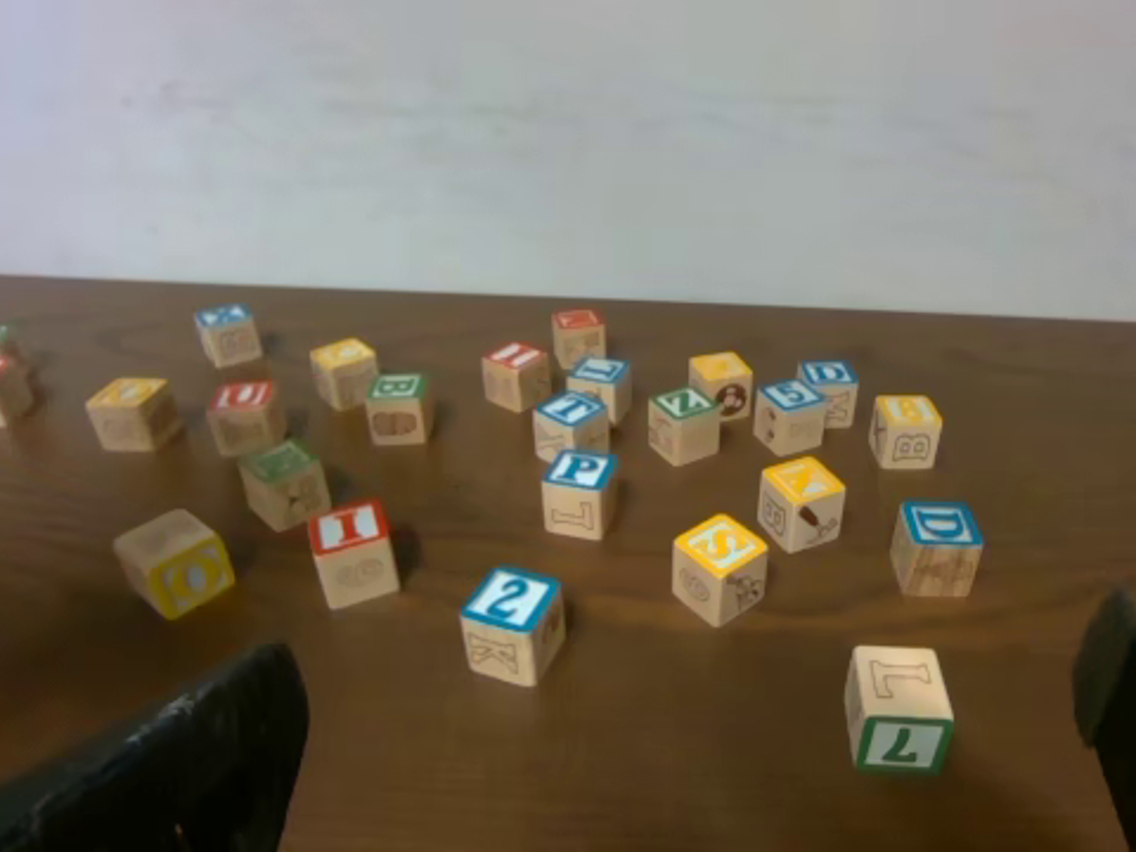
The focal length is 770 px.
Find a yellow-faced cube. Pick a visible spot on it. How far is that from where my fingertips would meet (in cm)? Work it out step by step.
Where the fingertips would meet: pixel (680, 704), depth ~ 9.5 cm
Yellow-faced cube: pixel (720, 564), depth ~ 30.7 cm
Forward = object depth - fingertip depth = 30.7 - 9.5 = 21.2 cm
Right of the fingertips ~ 1.6 cm
Down from the fingertips ~ 2.2 cm
Straight-line distance = sqrt(forward**2 + right**2 + down**2) = sqrt(21.2**2 + 1.6**2 + 2.2**2) = 21.4 cm
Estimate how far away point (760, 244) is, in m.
0.58
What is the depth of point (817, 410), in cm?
42.0
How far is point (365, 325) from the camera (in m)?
0.57
